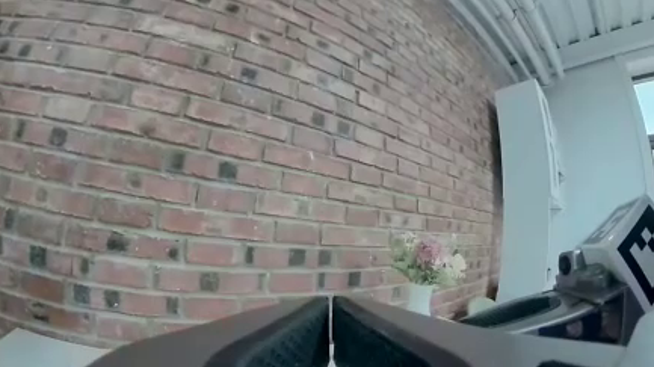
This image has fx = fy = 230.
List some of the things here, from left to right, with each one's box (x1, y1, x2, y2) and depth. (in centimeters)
1. pink and white flowers: [391, 233, 467, 287], 46.7 cm
2. white flower vase: [408, 284, 433, 316], 47.7 cm
3. white cabinet: [495, 80, 565, 302], 100.7 cm

